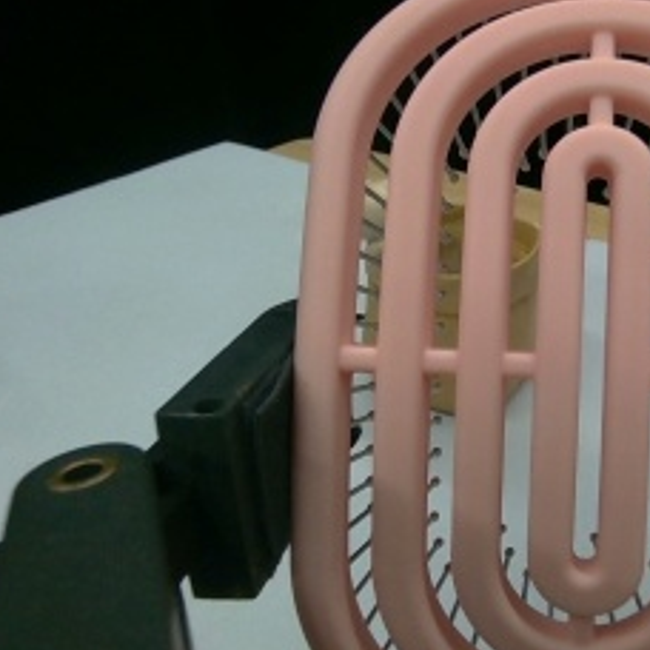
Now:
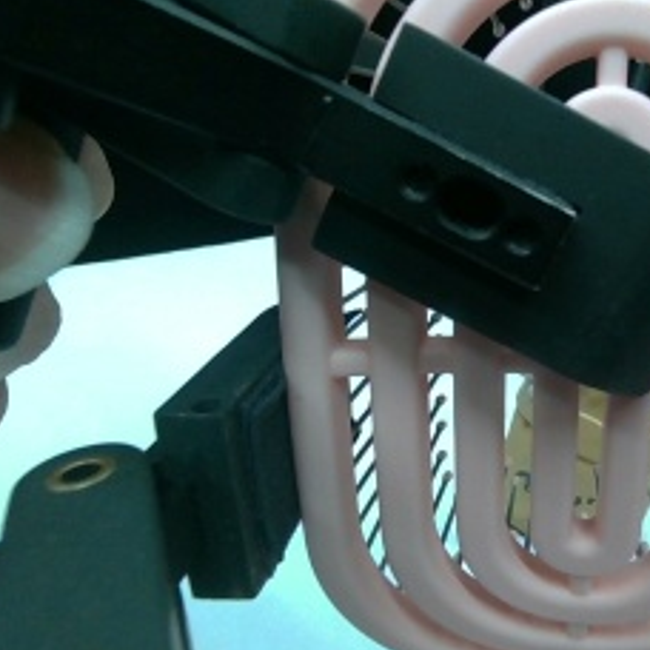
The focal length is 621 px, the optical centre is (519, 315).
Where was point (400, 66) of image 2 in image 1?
moved
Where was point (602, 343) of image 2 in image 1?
moved
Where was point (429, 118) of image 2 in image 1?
moved
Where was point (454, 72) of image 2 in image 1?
moved
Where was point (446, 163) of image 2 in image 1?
moved
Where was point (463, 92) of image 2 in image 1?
moved
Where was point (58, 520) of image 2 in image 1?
on the gripper
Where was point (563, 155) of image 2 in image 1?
moved
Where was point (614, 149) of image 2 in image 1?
moved
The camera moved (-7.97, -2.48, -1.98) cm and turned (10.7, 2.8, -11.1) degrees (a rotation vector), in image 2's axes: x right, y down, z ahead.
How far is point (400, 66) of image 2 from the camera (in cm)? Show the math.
Match in image 1: it moved, so can't triangulate
Depth by eye ≈ 6.3 cm
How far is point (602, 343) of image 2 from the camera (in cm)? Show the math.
Match in image 1: it moved, so can't triangulate
Depth by eye ≈ 6.7 cm
